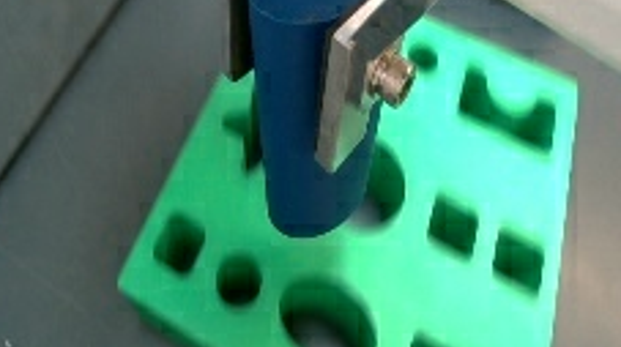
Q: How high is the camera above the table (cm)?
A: 28.6 cm.
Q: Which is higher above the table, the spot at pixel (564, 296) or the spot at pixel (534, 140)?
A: The spot at pixel (534, 140).
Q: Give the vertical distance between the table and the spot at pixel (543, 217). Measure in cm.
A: 4.9 cm.
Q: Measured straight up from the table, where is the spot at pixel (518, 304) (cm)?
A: 4.9 cm.
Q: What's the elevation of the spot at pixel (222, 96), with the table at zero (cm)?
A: 4.9 cm.
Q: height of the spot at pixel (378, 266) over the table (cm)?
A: 4.9 cm.
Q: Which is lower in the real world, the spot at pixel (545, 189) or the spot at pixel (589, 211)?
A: The spot at pixel (589, 211).
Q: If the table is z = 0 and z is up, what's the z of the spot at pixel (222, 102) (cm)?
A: 4.9 cm.
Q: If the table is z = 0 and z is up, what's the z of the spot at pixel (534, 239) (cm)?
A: 4.9 cm.
